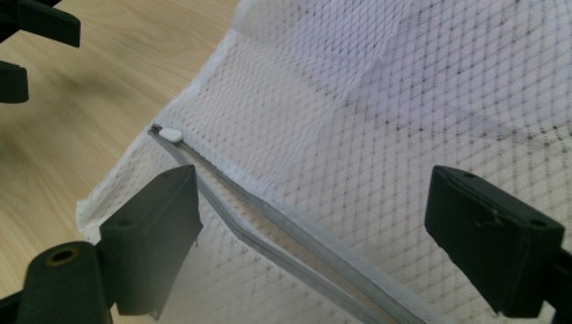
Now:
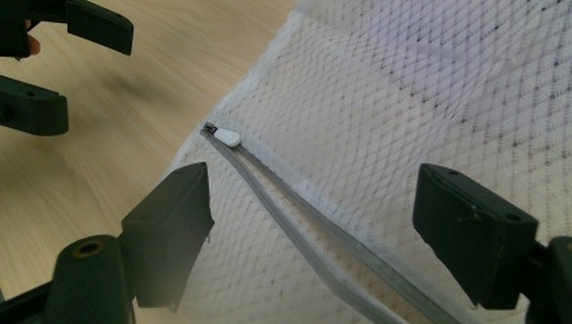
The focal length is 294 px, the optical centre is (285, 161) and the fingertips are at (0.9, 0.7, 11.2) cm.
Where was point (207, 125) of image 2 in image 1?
[154, 126]
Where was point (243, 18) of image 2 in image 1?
[191, 37]
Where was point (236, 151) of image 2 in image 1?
[179, 146]
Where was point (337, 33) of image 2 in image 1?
[265, 46]
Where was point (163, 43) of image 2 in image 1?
[116, 57]
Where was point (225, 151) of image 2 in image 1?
[169, 147]
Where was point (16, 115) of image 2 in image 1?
out of view
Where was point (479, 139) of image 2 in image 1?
[360, 119]
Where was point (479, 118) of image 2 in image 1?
[360, 102]
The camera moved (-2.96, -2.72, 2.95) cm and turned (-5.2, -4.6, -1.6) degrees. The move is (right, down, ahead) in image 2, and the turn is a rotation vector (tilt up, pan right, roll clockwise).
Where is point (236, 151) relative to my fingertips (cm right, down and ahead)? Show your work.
Same point in image 1: (179, 146)
Lens distortion: small
Corrected for the turn = (179, 146) rotated by (5.2, 4.6, 1.6) degrees = (205, 117)
Shift in y = 117 − 151 = -34 px
Pixels from centre = 117 − 161 = -44 px
Depth = (focal length × move down − pixels from centre × move ahead) ÷ shift = (294 × (-2.72) − (-44) × 2.95) ÷ (-34) = (-799.68 − (-129.8)) ÷ (-34) = -669.88 ÷ (-34) = 19.7 cm
Right of the camera = (x − centre x) × depth ÷ focal length = (236 − 285) × 19.7 ÷ 294 = -3.3 cm
Down from the camera = (y − centre y) × depth ÷ focal length = (151 − 161) × 19.7 ÷ 294 = -0.7 cm
From the fingertips = (right, down, depth) − fingertips = (-3.3, -0.7, 19.7) − (0.9, 0.7, 11.2) = (-4.2, -1.4, 8.5) cm
Between the fingers? no
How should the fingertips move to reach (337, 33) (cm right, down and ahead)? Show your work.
Same point in image 1: (265, 46)
Lens distortion: small
Corrected for the turn = (265, 46) rotated by (5.2, 4.6, 1.6) degrees = (292, 14)
Shift in x = 292 − 337 = -45 px
Pixels from centre = 292 − 285 = 7 px
Depth = (focal length × move right − pixels from centre × move ahead) ÷ shift = (294 × (-2.96) − 7 × 2.95) ÷ (-45) = (-870.24 − 20.65) ÷ (-45) = -890.89 ÷ (-45) = 19.8 cm
Right of the camera = (x − centre x) × depth ÷ focal length = (337 − 285) × 19.8 ÷ 294 = 3.5 cm
Down from the camera = (y − centre y) × depth ÷ focal length = (33 − 161) × 19.8 ÷ 294 = -8.6 cm
From the fingertips = (right, down, depth) − fingertips = (3.5, -8.6, 19.8) − (0.9, 0.7, 11.2) = (2.6, -9.3, 8.6) cm
Between the fingers? no
